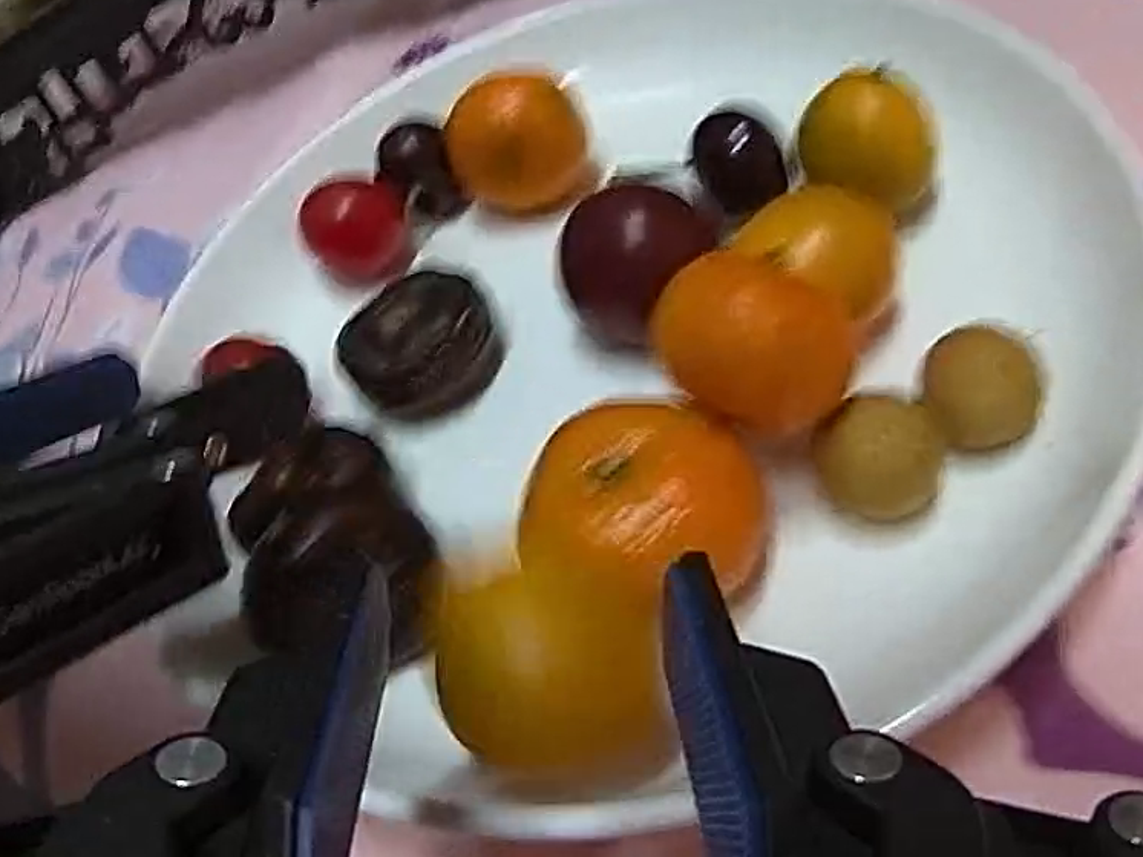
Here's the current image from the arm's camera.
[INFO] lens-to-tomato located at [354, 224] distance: 10 inches.
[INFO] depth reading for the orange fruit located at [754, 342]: 6 inches.
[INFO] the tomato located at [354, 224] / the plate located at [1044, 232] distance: 7 inches.
